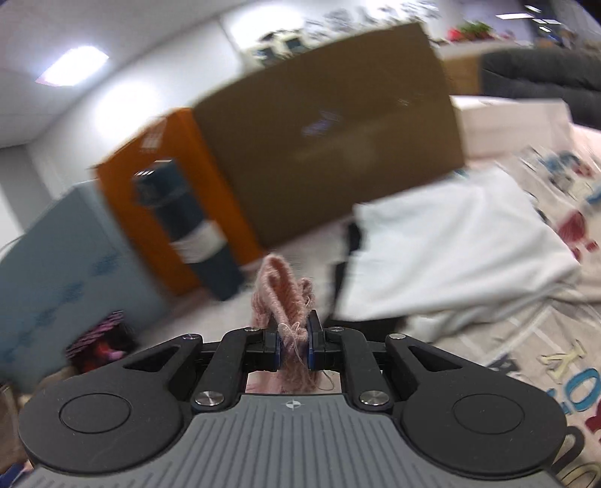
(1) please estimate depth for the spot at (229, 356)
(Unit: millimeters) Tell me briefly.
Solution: 76 mm.
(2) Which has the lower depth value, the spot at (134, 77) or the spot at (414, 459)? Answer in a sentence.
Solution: That would be the spot at (414, 459).
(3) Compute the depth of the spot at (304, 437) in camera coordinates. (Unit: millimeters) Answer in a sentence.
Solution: The spot at (304, 437) sits about 45 mm away.
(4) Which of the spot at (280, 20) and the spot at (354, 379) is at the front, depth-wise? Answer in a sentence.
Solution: The spot at (354, 379) sits closer.
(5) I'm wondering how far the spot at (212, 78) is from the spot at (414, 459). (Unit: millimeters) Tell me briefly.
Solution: About 3663 mm.
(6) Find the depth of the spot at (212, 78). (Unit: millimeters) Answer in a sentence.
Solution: The camera is 2860 mm from the spot at (212, 78).
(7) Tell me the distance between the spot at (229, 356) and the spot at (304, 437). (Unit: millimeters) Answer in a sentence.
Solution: I get 38 mm.
